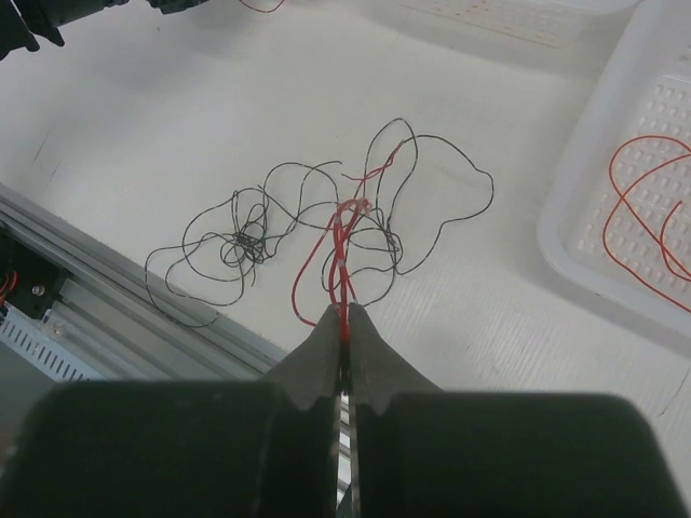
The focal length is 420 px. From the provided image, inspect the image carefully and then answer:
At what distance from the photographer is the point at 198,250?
0.471m

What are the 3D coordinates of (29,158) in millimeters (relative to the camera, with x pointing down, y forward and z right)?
(-141, 554, -421)

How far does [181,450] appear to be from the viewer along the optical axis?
31 mm

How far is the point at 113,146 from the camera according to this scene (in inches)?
20.54

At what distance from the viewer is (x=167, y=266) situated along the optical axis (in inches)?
18.79

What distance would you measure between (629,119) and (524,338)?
0.222m

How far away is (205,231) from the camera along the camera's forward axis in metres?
0.472

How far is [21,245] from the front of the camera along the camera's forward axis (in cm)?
51.7

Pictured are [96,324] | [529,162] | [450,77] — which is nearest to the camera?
[529,162]

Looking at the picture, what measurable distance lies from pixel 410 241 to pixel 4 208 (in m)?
0.534

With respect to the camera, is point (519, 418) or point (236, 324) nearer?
point (519, 418)

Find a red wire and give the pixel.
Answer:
[632, 206]

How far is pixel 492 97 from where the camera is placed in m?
0.418

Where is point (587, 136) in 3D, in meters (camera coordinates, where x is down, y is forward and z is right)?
(-0.090, 0.295, 0.170)

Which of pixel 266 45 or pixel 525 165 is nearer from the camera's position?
pixel 525 165

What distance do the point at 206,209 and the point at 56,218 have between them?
0.216 m

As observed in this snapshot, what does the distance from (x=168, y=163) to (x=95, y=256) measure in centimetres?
14.4

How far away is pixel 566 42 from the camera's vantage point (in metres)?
0.405
